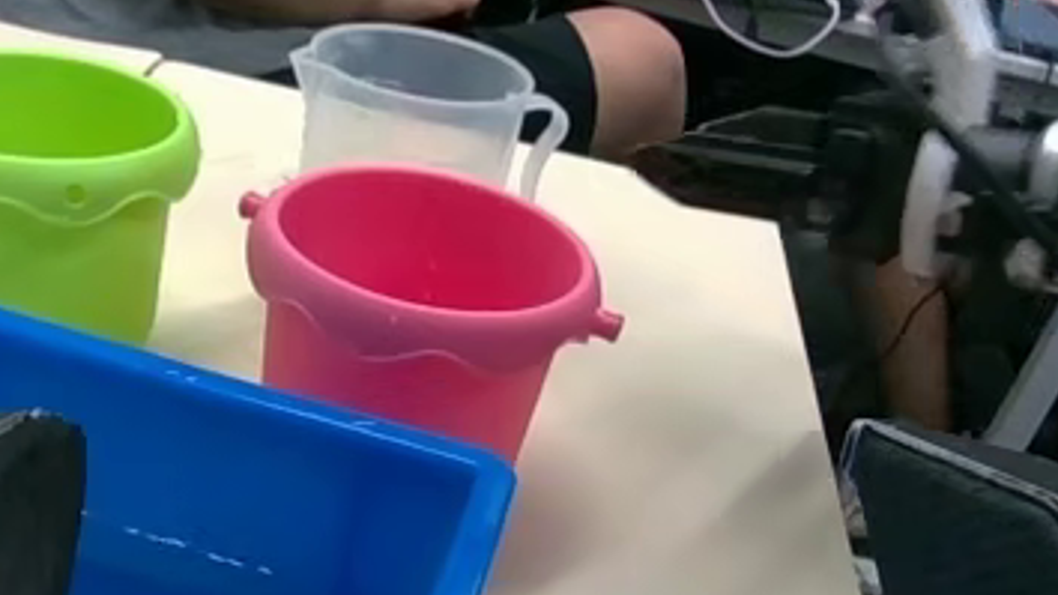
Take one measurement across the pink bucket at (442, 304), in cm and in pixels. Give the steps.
Actual span: about 10.2 cm
Edges: (248, 245), (568, 343)
Span in the image = sqrt((568 - 248)^2 + (343 - 245)^2) = 335 px
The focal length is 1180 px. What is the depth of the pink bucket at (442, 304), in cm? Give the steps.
Distance = focal length * actual span / span in the image = 1180 * 10.2 / 335 = 35.9 cm
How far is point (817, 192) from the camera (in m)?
0.420
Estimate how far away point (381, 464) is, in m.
0.300
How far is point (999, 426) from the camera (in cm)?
123.8
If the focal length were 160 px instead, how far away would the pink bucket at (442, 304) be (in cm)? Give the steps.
Distance = focal length * actual span / span in the image = 160 * 10.2 / 335 = 4.9 cm
